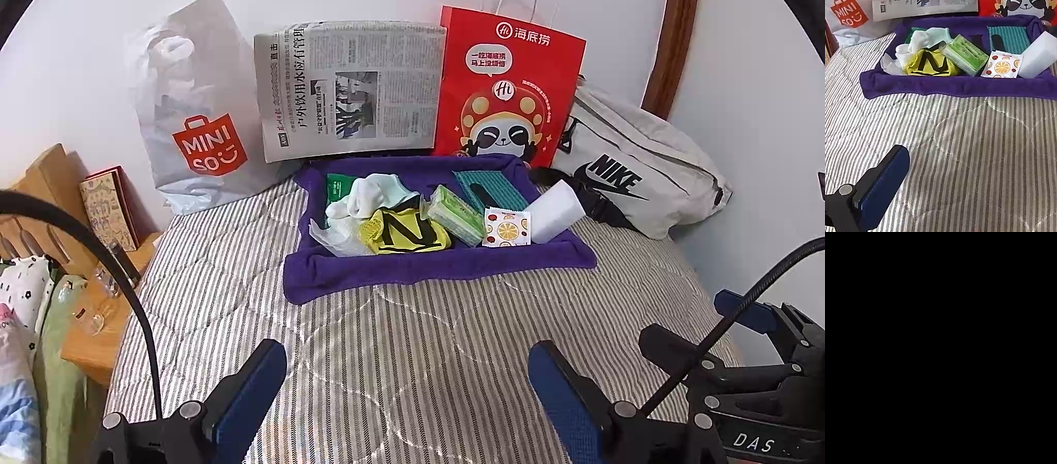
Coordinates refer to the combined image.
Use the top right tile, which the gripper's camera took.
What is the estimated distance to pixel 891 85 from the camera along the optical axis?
14.98 inches

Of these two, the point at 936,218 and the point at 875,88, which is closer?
the point at 936,218

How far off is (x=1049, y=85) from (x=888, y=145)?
288 mm

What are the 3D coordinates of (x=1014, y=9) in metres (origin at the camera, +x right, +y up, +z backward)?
(0.161, 0.246, -0.398)

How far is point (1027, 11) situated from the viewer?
389mm

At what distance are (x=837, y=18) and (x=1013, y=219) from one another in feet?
1.934

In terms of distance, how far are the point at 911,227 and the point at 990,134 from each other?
18.4 centimetres

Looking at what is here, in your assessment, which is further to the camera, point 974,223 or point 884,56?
point 884,56

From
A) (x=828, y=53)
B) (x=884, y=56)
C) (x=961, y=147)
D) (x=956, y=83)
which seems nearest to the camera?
(x=961, y=147)

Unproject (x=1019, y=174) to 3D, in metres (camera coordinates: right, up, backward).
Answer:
(0.104, -0.083, -0.257)

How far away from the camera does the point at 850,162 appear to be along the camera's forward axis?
1.071 feet

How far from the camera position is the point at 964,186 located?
26.6 cm

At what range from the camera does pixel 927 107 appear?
35.9 centimetres

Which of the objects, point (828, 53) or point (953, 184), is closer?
point (953, 184)

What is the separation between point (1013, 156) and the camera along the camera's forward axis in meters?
0.274

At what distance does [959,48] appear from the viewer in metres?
0.344

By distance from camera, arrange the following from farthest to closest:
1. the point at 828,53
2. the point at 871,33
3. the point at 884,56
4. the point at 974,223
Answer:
1. the point at 828,53
2. the point at 871,33
3. the point at 884,56
4. the point at 974,223

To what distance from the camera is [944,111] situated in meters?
0.346

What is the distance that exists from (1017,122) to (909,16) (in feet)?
1.272

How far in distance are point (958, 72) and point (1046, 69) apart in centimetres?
15.9

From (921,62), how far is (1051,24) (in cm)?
32.1

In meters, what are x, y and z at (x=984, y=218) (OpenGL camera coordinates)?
(0.048, -0.135, -0.236)

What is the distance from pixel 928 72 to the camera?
1.249 ft
